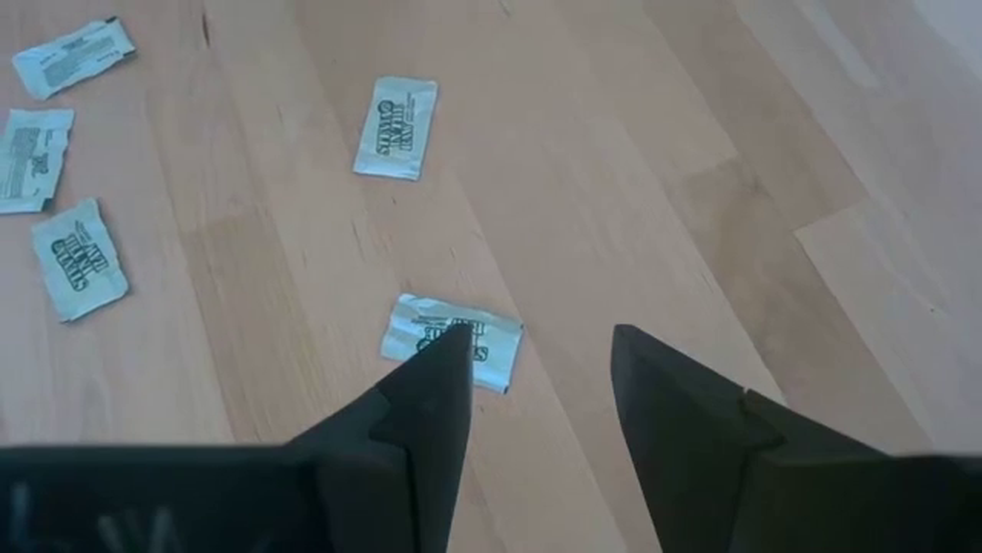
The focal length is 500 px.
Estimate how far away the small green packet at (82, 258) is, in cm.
23.3
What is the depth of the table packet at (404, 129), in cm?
27.8
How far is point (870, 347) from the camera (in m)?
0.232
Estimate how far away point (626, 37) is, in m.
0.287
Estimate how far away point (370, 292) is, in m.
0.241
